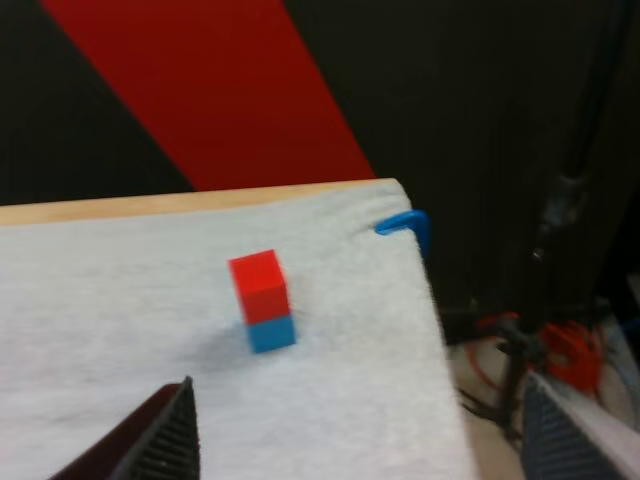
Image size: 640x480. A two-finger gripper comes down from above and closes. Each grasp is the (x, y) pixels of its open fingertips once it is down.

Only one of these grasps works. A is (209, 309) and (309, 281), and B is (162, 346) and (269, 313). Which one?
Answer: A

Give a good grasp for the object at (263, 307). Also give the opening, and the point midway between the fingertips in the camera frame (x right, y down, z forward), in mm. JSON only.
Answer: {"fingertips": [[224, 306], [296, 287]], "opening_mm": 60, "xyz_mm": [-54, 39, 493]}

